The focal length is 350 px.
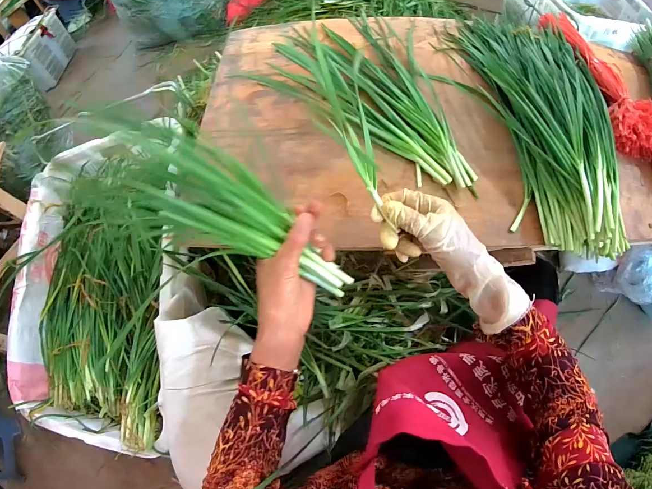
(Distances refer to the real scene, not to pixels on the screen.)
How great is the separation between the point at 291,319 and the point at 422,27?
55.6 cm

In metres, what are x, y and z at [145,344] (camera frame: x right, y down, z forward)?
(-0.312, 0.185, 0.529)

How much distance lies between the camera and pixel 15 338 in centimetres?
52.3

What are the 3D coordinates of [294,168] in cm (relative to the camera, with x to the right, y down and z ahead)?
(-4.3, -10.2, 45.5)

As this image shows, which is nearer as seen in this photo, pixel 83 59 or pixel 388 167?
pixel 388 167

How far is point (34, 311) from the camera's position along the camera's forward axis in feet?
1.956

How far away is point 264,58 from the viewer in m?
0.542

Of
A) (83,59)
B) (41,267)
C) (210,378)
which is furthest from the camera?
(83,59)

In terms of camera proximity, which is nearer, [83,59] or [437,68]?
[437,68]

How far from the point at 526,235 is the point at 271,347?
0.334 metres

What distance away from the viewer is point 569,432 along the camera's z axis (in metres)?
0.229

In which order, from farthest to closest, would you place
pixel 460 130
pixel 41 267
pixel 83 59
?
pixel 83 59
pixel 41 267
pixel 460 130

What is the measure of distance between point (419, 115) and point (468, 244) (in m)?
0.231

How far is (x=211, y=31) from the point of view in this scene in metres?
1.287

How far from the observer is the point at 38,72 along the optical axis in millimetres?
1187

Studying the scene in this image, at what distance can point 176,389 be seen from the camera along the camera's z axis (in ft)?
1.316

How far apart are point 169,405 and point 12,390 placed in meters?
0.490

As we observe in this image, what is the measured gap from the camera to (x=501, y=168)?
1.385ft

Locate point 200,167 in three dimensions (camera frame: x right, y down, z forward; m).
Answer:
(-0.121, -0.073, 0.310)

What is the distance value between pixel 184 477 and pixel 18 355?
48.8 cm

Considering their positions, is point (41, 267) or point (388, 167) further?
point (41, 267)

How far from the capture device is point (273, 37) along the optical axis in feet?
1.838

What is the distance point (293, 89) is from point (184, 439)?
21.66 inches
